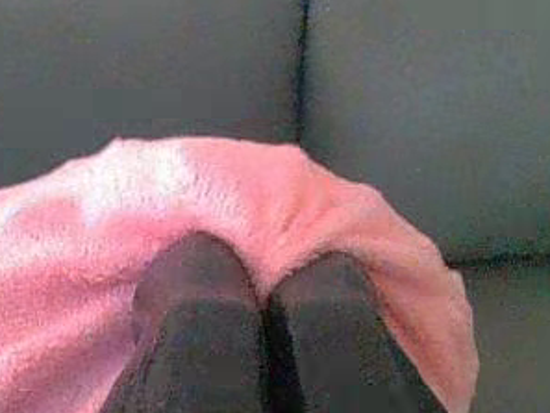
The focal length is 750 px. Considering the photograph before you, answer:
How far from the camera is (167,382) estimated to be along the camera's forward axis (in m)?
0.064

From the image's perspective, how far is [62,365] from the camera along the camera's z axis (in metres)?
0.099

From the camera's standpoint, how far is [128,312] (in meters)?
0.103

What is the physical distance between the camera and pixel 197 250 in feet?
0.324

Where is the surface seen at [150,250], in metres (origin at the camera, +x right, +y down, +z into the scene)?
(-0.017, 0.006, 0.104)

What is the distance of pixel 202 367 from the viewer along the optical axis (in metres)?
0.066

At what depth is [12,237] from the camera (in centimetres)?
10.8

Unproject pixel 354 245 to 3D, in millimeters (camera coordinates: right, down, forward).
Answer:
(11, 5, 106)

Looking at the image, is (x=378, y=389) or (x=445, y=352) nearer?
(x=378, y=389)

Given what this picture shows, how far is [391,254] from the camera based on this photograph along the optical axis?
109 millimetres

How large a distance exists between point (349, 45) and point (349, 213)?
0.693 m

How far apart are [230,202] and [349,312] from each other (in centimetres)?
3.0

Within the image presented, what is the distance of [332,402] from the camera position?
0.066m

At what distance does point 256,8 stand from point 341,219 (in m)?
0.711

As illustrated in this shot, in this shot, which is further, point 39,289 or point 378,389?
point 39,289

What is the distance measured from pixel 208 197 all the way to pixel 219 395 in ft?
0.150

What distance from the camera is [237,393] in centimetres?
6.4

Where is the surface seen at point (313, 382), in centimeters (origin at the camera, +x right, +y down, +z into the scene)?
(0.3, 1.6, 6.8)

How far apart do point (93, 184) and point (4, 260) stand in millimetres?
18
